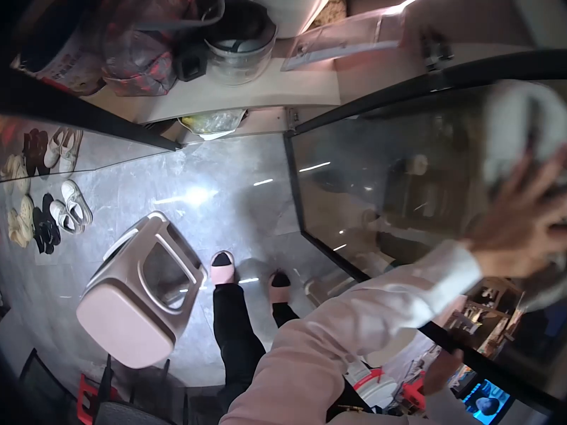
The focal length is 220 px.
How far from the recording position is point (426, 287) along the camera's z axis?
170mm

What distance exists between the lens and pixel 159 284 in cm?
79.6

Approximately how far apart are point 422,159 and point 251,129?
57.2 centimetres

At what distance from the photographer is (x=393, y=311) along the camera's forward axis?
7.32 inches

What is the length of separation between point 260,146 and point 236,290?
572 mm

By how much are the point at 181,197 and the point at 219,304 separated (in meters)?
0.44

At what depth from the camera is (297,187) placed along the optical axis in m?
0.87

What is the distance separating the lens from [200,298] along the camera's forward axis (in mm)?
867

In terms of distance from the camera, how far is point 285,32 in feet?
1.02

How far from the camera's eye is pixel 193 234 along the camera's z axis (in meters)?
0.82

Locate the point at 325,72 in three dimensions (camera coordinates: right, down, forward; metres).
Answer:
(0.087, -0.301, 0.394)

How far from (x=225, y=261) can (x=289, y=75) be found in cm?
71.5

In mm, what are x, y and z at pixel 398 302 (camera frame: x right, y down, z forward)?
(116, 95, 187)

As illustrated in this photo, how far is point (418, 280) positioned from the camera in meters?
0.18

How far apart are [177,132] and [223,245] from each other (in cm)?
48.1

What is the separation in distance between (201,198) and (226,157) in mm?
185

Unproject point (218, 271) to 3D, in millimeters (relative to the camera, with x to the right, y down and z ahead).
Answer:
(-261, 234, 820)

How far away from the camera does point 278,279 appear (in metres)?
0.92
